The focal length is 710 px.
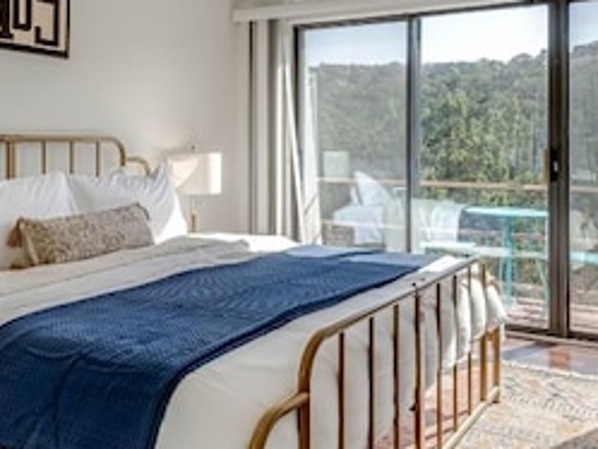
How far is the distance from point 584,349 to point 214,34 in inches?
120

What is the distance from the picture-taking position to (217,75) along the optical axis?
16.1 ft

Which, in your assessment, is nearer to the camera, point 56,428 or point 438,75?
point 56,428

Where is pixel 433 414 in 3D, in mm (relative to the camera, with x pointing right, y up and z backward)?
(556, -770, -3130)

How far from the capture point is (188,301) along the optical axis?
2.29 meters

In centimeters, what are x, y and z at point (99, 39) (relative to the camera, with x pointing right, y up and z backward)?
(-114, 106, -392)

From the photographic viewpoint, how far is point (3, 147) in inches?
135

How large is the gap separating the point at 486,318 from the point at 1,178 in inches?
92.1

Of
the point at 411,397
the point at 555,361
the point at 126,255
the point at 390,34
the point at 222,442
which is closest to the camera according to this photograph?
the point at 222,442

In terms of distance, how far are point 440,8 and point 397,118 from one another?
785 mm

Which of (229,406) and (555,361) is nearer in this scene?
(229,406)

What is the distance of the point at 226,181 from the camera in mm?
5111

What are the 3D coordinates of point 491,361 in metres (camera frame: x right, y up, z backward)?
(0.90, -0.62, -3.49)

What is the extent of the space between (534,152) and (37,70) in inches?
112

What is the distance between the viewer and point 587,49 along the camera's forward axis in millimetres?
3995

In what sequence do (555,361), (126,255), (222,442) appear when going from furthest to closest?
(555,361)
(126,255)
(222,442)

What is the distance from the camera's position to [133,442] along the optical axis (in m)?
1.64

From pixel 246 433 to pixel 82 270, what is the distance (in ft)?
4.25

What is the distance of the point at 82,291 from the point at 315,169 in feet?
9.36

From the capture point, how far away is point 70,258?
2.91m

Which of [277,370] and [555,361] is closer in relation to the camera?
[277,370]

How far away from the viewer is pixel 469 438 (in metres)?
2.91

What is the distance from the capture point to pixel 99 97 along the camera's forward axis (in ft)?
13.0
